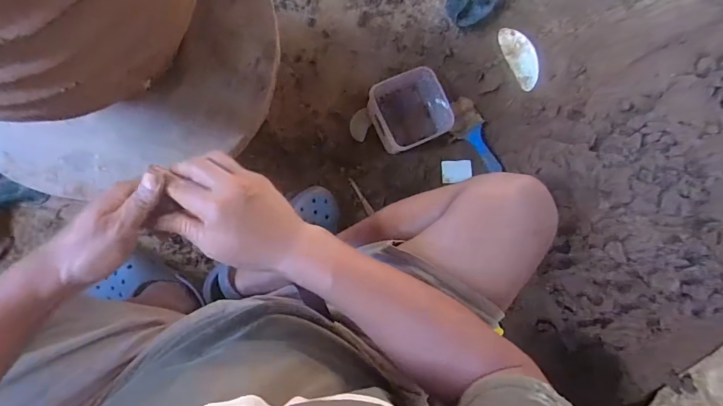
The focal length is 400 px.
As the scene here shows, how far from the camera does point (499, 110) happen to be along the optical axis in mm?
848

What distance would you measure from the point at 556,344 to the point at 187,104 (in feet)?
2.698

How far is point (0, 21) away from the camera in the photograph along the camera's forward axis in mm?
237

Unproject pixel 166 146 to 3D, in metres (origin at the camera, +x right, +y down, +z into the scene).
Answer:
(-0.247, -0.071, 0.505)

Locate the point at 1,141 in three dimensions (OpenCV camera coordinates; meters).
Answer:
(-0.423, -0.072, 0.469)

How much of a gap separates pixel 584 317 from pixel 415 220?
461 millimetres

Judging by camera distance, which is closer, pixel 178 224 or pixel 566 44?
pixel 178 224

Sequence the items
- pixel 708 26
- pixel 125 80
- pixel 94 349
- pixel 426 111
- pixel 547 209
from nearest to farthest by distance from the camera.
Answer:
pixel 125 80 < pixel 94 349 < pixel 547 209 < pixel 426 111 < pixel 708 26

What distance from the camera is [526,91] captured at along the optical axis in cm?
84.3

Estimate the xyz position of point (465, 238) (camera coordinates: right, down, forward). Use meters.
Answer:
(0.134, 0.045, 0.512)

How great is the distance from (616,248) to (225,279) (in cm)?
67.4

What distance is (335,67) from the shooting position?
0.805 metres

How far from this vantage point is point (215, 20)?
0.505m

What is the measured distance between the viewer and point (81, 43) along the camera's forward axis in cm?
27.9

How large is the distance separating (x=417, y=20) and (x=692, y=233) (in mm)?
662

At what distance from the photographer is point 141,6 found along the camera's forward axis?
0.993 feet

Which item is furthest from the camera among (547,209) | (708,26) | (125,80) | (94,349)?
(708,26)

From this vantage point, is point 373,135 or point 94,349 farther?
point 373,135

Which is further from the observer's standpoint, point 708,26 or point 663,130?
point 708,26

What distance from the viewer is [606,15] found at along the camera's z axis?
0.911 metres

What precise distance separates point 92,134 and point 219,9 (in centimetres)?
22.0

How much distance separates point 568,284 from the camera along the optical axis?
2.483ft

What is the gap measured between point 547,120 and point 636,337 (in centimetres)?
46.3
